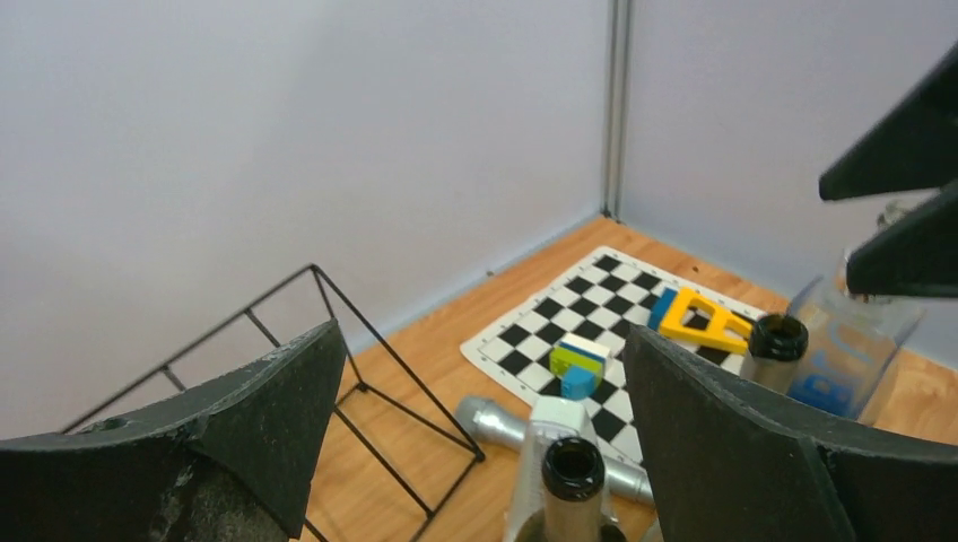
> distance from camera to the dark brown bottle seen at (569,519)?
0.224 meters.
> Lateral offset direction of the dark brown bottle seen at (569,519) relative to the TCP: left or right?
Right.
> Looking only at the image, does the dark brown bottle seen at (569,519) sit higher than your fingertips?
No.
